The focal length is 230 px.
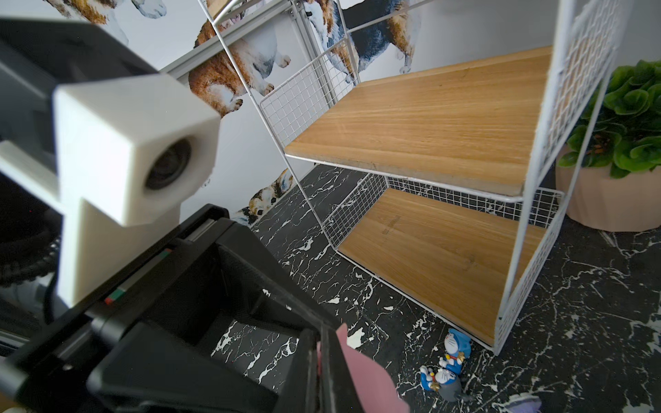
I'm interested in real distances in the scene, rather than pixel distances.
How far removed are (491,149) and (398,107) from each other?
0.448 feet

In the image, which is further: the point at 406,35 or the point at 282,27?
the point at 282,27

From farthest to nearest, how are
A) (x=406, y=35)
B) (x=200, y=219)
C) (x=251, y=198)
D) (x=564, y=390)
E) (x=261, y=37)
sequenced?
(x=251, y=198)
(x=261, y=37)
(x=406, y=35)
(x=564, y=390)
(x=200, y=219)

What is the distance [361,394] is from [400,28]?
642mm

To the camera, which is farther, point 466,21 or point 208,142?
point 466,21

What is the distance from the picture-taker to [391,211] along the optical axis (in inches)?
19.57

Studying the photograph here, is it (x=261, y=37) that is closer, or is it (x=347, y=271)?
(x=347, y=271)

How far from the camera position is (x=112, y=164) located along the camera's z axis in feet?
0.173

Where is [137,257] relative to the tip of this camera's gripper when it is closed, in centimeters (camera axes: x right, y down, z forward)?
(-7.9, -3.1, 0.4)

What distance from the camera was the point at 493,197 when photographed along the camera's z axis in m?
0.152

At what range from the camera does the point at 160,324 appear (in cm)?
9.0

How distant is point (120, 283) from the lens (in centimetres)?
9.1

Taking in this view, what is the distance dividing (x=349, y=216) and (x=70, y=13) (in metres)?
0.678

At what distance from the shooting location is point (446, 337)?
0.982 ft

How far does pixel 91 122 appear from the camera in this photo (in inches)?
1.92

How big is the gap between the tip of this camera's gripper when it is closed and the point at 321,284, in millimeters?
383

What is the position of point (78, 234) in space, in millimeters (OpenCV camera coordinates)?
(-75, 7, 71)

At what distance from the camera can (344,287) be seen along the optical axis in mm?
439

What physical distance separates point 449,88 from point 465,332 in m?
0.286

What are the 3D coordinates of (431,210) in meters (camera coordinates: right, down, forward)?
(0.218, 0.003, 0.453)

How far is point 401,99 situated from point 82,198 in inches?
12.00

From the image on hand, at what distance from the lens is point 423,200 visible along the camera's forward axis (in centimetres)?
47.9

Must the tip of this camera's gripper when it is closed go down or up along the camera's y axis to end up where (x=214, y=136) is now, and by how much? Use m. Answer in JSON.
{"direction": "up", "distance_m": 0.073}

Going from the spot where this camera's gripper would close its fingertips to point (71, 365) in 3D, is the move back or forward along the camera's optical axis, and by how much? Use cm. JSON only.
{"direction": "back", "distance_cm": 2.1}

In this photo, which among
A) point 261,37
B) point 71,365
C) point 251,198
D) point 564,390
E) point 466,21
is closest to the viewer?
point 71,365

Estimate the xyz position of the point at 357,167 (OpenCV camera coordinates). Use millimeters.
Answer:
(39, -41, 244)
